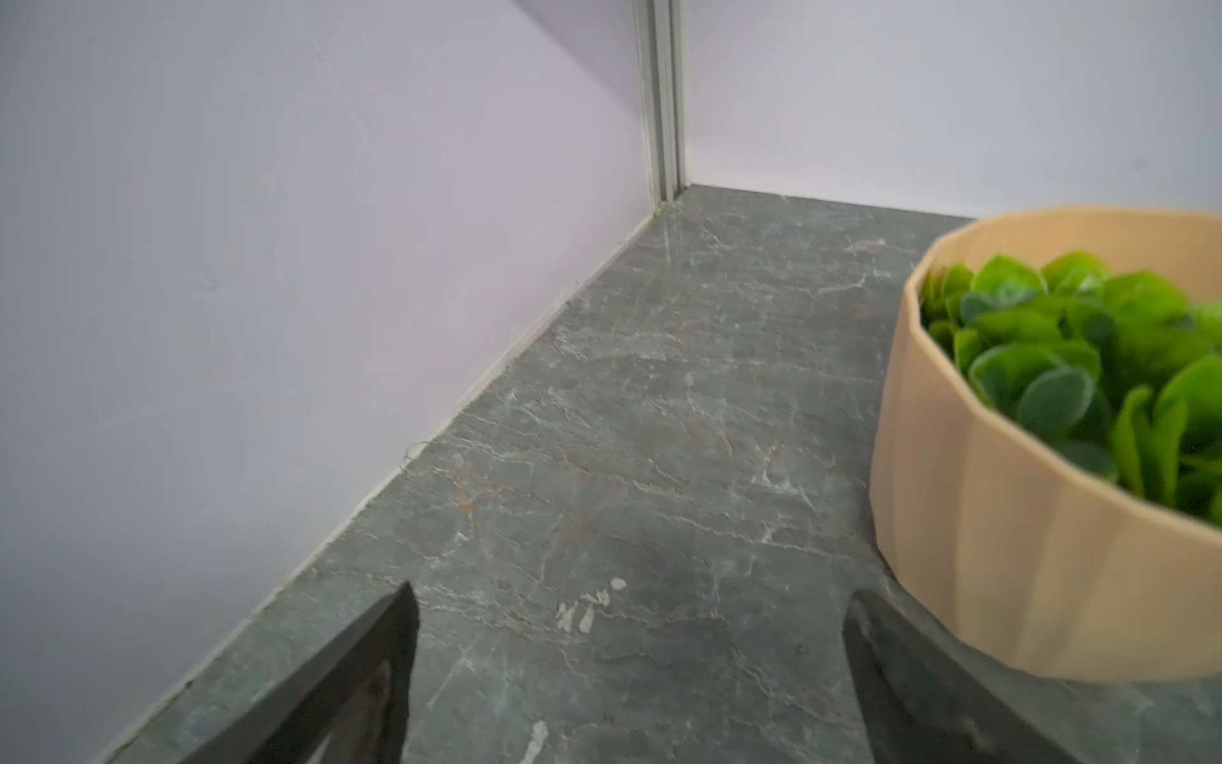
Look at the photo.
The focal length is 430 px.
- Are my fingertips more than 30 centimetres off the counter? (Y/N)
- N.
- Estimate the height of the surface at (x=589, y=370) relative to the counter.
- 0.0 centimetres.
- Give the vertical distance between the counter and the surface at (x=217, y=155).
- 17.9 centimetres.
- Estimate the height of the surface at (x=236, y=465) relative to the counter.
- 5.6 centimetres.
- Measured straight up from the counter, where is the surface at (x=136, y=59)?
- 21.5 centimetres.
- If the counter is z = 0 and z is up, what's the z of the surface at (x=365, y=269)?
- 10.3 centimetres.
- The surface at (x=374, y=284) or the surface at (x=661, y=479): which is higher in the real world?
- The surface at (x=374, y=284).
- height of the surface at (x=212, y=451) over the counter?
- 6.9 centimetres.
